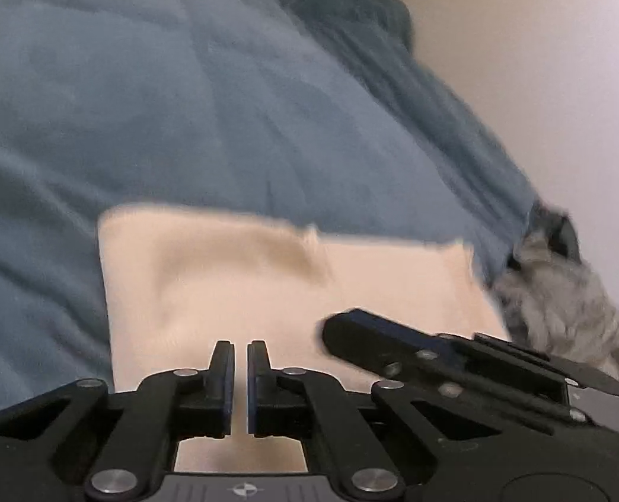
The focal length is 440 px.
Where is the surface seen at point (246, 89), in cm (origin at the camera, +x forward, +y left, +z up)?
(40.7, 5.8, 15.9)

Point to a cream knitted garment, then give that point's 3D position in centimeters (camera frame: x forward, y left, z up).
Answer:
(276, 287), at (23.2, 1.7, -1.9)

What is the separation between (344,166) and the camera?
15.44 inches

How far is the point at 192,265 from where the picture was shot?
0.687 feet

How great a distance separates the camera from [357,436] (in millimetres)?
77

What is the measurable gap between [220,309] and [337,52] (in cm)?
113.3

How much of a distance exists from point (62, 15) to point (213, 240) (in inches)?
12.42

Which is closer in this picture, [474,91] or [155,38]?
[155,38]

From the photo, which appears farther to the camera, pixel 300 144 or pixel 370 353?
pixel 300 144

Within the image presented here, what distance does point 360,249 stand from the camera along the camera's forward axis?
0.306m

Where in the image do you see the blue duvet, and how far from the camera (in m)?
(9, 103), 0.223 m

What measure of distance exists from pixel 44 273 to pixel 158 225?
61mm

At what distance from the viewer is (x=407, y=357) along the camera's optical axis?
0.168m

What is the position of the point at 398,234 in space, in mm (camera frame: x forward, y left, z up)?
(370, -76, 14)

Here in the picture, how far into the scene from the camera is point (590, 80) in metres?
0.948

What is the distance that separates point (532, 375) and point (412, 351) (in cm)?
5.9

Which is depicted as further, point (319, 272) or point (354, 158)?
point (354, 158)

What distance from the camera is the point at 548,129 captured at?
1.042 meters

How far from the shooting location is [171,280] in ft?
0.653
